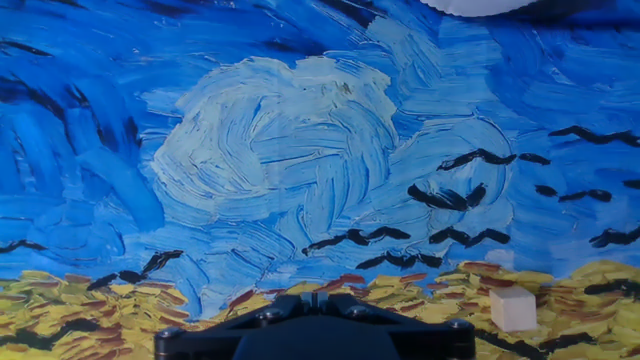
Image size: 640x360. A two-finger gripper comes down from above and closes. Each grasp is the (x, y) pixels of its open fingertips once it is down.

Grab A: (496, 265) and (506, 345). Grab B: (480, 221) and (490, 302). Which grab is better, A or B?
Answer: A

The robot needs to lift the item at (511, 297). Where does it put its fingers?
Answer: [[479, 308], [537, 300]]

